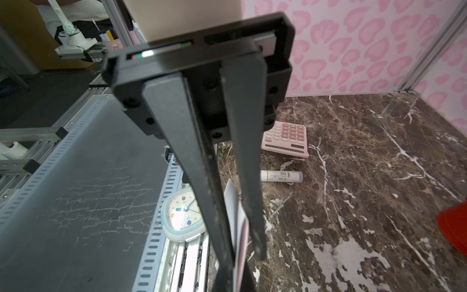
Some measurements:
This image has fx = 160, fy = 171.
Would the hand remain short of the white glue stick @ 270,175 following a 5 in forward move along its axis? Reply YES or NO.
=> YES.
How far is the pink calculator in front of your fingers, counting only the direction they point? [inches] No need to be exact. Tell me briefly.
=> Roughly 14 in.
The alarm clock: still ahead of the fingertips after they advance 3 in in the direction they face? Reply YES or NO.
=> YES.
Tell me the sideways distance I'd have to cover to line up with the pink calculator. [inches] No need to be exact. Tell me briefly.
=> 6 in to the right, approximately.
Relative to the gripper, how far over to the left or right is the alarm clock? [inches] No need to be exact. Tell me briefly.
=> Close to 4 in to the left.
